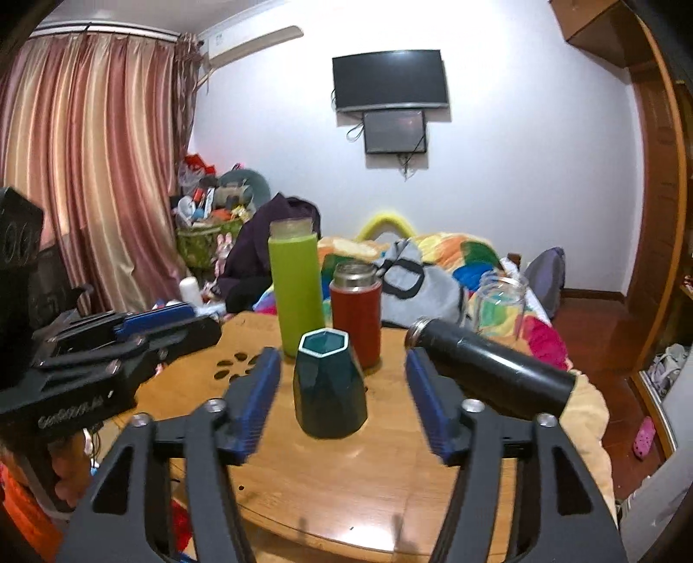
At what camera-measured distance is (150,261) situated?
156.5 cm

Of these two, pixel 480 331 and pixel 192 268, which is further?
pixel 192 268

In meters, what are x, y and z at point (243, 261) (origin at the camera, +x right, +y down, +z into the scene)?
(-0.416, -0.111, 1.090)

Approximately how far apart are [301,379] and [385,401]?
108 millimetres

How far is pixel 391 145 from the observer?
1.522 metres

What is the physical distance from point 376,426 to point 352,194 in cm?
175.6

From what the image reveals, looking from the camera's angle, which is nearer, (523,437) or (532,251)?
(523,437)

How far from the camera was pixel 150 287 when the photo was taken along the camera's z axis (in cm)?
155.9

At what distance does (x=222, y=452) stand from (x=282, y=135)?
6.854ft

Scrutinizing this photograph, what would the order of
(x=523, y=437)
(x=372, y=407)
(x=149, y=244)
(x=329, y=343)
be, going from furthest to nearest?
1. (x=149, y=244)
2. (x=372, y=407)
3. (x=329, y=343)
4. (x=523, y=437)

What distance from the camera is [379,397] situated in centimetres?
28.0

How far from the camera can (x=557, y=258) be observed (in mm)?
1299

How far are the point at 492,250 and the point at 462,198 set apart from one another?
0.861 metres

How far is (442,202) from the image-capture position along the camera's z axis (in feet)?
5.397

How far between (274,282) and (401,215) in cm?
159.2

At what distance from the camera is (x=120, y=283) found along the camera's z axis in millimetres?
1333

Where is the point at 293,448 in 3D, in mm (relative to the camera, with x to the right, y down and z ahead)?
(-45, 152, 218)

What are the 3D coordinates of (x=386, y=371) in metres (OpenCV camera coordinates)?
(0.057, 0.106, 0.325)

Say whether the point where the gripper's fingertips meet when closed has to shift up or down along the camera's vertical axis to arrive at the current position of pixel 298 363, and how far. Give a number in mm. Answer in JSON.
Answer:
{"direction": "down", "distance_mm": 30}

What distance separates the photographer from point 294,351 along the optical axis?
0.357 m

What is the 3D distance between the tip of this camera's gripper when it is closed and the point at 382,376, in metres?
0.207

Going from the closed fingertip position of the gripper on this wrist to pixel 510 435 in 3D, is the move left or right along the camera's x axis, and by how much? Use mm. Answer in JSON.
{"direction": "right", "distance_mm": 53}

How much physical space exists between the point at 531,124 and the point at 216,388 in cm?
208.2

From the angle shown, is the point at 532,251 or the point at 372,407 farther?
the point at 532,251

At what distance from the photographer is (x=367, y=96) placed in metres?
1.408

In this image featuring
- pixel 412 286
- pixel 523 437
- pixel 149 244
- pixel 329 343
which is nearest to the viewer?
pixel 523 437

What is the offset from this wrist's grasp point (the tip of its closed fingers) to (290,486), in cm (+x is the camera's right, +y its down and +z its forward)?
(-4.3, 13.1, 4.7)
